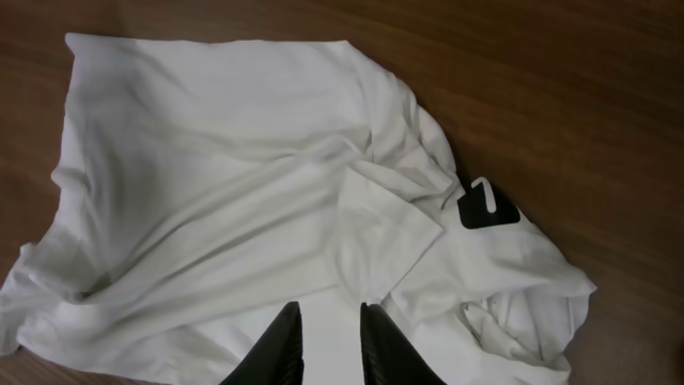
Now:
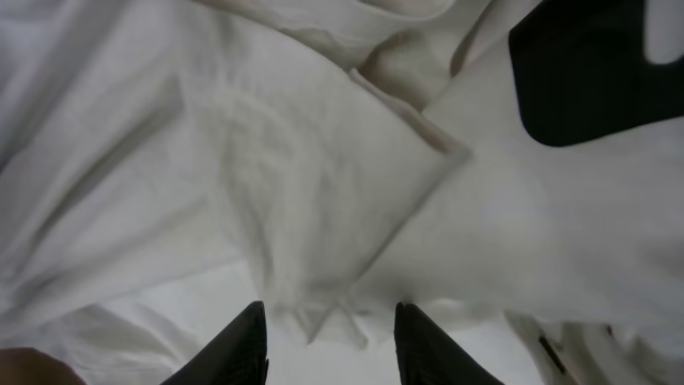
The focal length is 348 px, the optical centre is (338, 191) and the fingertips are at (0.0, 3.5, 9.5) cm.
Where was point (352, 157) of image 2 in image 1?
[409, 227]
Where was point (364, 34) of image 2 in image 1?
[413, 193]
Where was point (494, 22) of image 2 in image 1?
[453, 197]
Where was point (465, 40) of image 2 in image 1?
[445, 200]
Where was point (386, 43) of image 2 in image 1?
[418, 197]
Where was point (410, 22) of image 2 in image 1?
[430, 193]
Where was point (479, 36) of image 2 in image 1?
[448, 200]
